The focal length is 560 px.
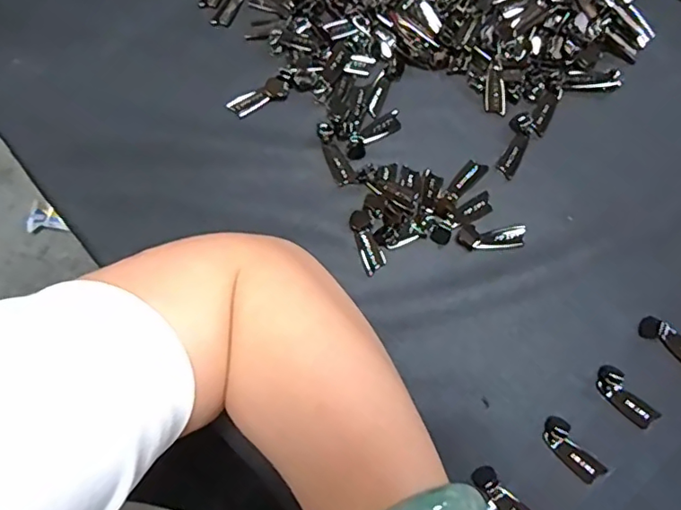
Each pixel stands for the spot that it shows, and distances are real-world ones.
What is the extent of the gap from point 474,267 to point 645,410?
119 mm

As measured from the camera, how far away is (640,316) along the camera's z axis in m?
0.30

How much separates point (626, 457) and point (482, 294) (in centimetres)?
11.4

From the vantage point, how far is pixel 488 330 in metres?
0.31

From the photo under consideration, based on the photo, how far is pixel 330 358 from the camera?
0.714 feet

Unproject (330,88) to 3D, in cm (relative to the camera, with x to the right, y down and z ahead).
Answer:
(-0.6, -10.4, 34.9)

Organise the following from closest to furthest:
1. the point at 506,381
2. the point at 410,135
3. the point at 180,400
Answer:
the point at 180,400 → the point at 506,381 → the point at 410,135

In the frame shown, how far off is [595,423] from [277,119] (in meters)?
0.25

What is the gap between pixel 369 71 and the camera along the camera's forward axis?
35.1cm

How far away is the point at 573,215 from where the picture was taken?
0.32m

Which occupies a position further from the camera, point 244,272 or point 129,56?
point 129,56

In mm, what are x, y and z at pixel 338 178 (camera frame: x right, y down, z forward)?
(-1, -46, 337)

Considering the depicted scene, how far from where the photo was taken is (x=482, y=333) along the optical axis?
308mm

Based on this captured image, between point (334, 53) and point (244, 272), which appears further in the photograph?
point (334, 53)

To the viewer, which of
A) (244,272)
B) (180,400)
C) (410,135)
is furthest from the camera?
(410,135)

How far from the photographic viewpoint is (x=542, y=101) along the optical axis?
33.7cm

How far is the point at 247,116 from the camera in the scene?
0.35m

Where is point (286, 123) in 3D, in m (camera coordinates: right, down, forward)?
(-0.033, -0.082, 0.349)

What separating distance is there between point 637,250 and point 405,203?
136 millimetres

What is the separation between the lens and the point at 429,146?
0.34m

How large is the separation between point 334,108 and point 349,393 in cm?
19.7

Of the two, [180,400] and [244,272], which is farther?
[244,272]

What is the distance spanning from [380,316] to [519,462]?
0.11 m
